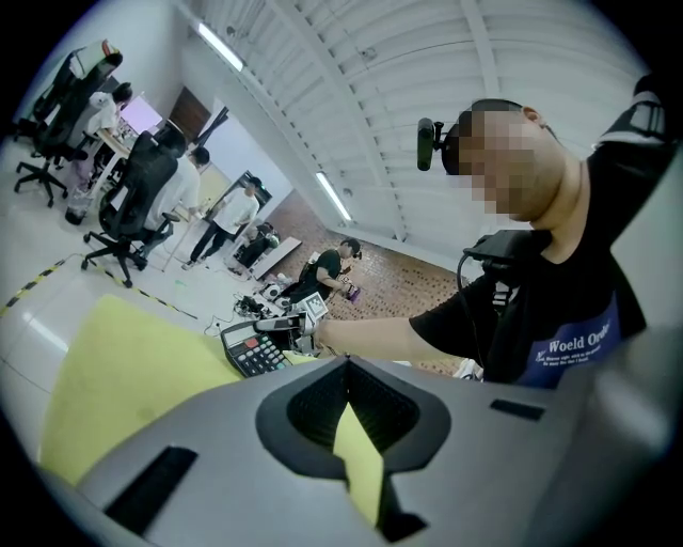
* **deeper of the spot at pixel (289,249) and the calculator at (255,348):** spot at pixel (289,249)
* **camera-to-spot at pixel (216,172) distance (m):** 3.50
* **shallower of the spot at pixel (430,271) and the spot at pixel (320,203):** spot at pixel (430,271)
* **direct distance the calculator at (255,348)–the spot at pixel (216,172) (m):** 5.73
